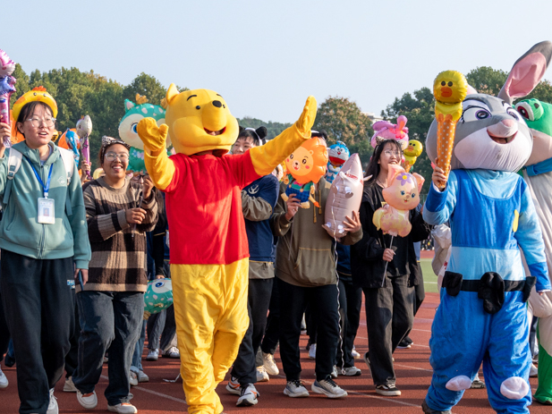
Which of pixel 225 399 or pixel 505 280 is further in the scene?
pixel 225 399

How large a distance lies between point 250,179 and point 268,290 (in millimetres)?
1263

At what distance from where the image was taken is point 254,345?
7.41 m

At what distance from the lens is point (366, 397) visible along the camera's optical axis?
775 cm

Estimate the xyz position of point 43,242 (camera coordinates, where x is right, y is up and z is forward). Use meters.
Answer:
(-1.53, -0.24, 6.05)

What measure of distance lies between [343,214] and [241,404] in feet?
5.60

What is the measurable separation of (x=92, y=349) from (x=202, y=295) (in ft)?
3.67

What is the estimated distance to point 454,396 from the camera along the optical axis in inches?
246

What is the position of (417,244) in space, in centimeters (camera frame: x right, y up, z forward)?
(127, -34, 827)

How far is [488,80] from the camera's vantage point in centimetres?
5849

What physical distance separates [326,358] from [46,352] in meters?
2.44

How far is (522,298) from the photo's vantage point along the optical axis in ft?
20.1

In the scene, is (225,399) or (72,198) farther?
(225,399)

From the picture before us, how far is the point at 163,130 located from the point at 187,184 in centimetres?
50

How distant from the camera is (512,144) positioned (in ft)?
20.4

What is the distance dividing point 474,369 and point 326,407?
5.11ft

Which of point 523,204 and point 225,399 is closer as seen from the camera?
point 523,204

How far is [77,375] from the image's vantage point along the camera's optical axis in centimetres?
708

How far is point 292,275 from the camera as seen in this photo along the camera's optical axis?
752 centimetres

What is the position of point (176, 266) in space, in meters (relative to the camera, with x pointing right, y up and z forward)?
(-0.69, -0.41, 6.40)

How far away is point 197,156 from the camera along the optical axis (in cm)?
650
